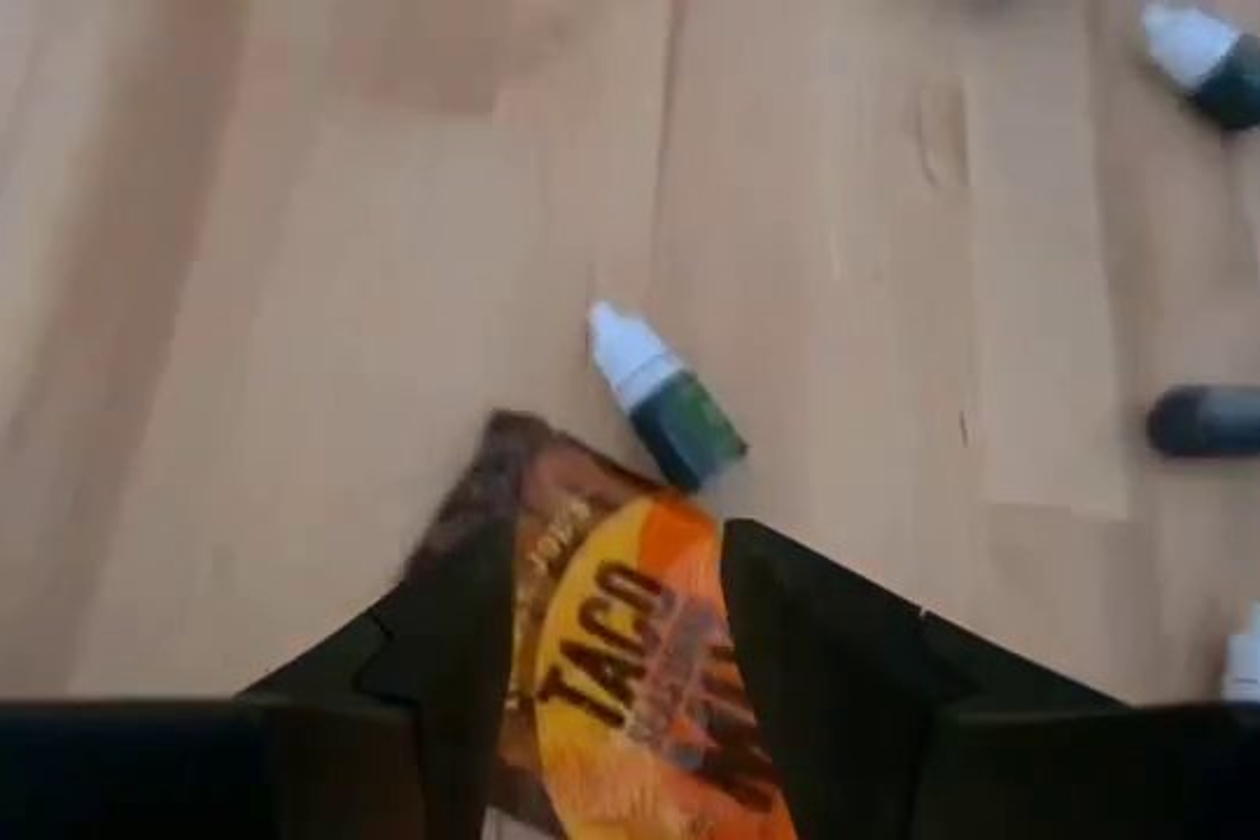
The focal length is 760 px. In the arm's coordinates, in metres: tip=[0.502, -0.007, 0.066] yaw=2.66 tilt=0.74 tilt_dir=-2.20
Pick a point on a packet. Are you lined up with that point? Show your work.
Packet: at (617, 677)
Spot straight below the gripper: (569, 614)
Error right in the image ≈ 0.010 m
Error up in the image ≈ -0.013 m
Image right, in the arm's axes = (cos(yaw), sin(yaw)) = (cos(2.66), sin(2.66)) = (-0.886, 0.463)
Image up, in the arm's axes = (-sin(yaw), cos(yaw)) = (-0.463, -0.886)
Move = error right · image right + error up · image up = 0.010 · (-0.886, 0.463) + (-0.013) · (-0.463, -0.886) = (-0.003, 0.016) m
Goal = tip + move = (0.502, -0.007) + (-0.003, 0.016) = (0.499, 0.009) m
Distance to move = √((-0.003)² + 0.016²) = 0.016 m
Lined up (within 0.02 m)? 0.016 < 0.02, so yes
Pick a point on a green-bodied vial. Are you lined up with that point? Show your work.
Green-bodied vial: at (663, 402)
Spot straight below the gripper: (569, 614)
Error right in the image ≈ 0.019 m
Error up in the image ≈ 0.045 m
Image right, in the arm's axes = (cos(yaw), sin(yaw)) = (cos(2.66), sin(2.66)) = (-0.886, 0.463)
Image up, in the arm's axes = (-sin(yaw), cos(yaw)) = (-0.463, -0.886)
Move = error right · image right + error up · image up = 0.019 · (-0.886, 0.463) + 0.045 · (-0.463, -0.886) = (-0.038, -0.031) m
Goal = tip + move = (0.502, -0.007) + (-0.038, -0.031) = (0.464, -0.038) m
Distance to move = √((-0.038)² + (-0.031)²) = 0.049 m
Lined up (within 0.02 m)? 0.049 ≥ 0.02, so no
